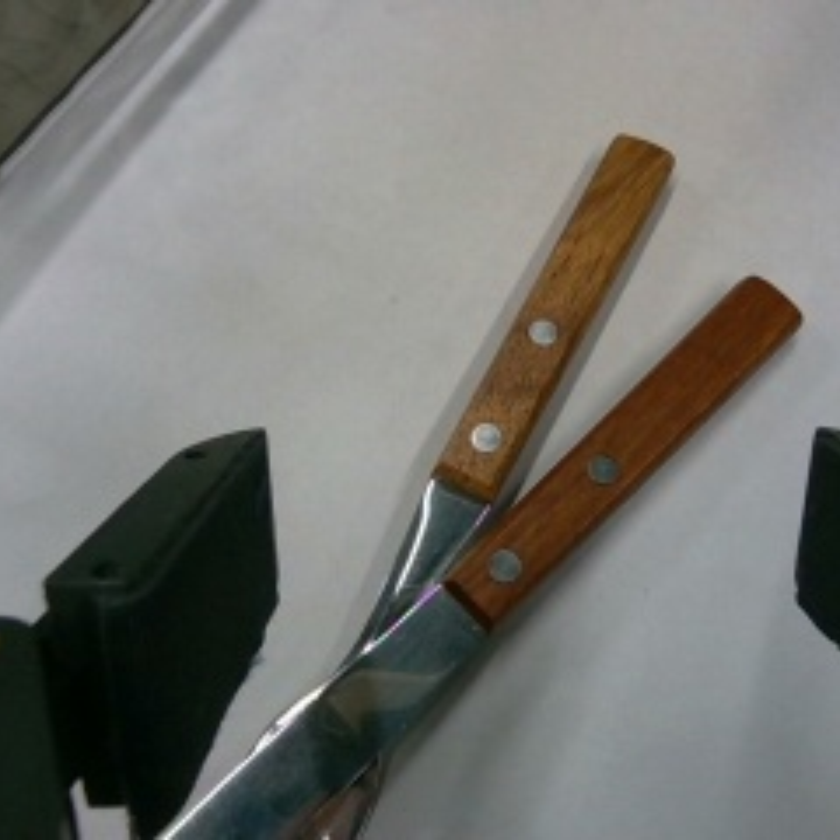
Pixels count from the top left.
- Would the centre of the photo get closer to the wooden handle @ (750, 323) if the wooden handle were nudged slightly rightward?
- no
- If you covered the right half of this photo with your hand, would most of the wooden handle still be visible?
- no
